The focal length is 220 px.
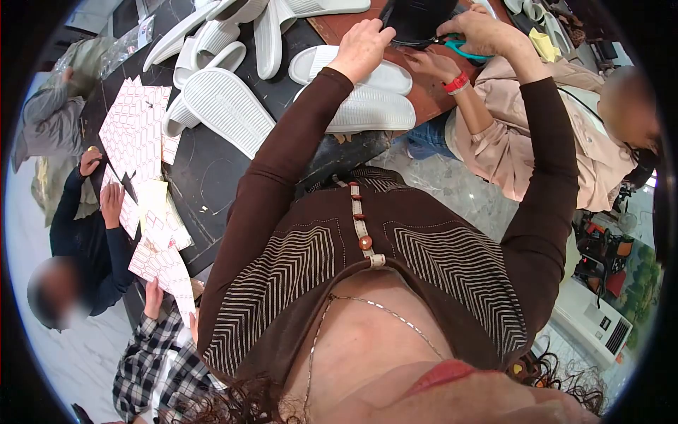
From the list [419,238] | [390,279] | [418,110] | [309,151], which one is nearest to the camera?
[390,279]

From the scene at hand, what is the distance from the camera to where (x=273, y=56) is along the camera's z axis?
0.325 metres

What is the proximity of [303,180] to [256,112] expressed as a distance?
192 mm

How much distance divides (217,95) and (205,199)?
0.276m

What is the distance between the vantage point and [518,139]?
1.013 ft

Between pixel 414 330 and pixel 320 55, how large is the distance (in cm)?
50.3

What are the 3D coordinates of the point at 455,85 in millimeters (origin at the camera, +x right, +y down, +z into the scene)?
(229, -255, 327)

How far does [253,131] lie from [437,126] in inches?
22.76

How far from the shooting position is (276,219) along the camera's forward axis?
10.06 inches

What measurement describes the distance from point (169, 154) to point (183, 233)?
22.7 cm

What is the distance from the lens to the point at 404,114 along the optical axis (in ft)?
1.461

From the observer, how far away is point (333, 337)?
0.148 meters

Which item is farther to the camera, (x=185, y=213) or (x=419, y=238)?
(x=185, y=213)

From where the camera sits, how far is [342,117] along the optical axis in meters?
0.388

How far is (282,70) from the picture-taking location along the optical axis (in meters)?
0.421

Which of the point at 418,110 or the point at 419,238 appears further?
the point at 418,110

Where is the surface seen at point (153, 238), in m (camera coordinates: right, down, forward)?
(-0.574, 0.073, 0.486)

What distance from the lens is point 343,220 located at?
235 mm

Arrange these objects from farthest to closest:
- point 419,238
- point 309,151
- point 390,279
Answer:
point 309,151, point 419,238, point 390,279

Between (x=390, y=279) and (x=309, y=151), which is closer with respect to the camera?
(x=390, y=279)

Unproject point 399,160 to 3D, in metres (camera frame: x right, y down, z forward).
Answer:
(0.401, -0.363, 1.392)

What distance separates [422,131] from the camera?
70.6cm

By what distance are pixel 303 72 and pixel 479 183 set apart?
162.7 centimetres
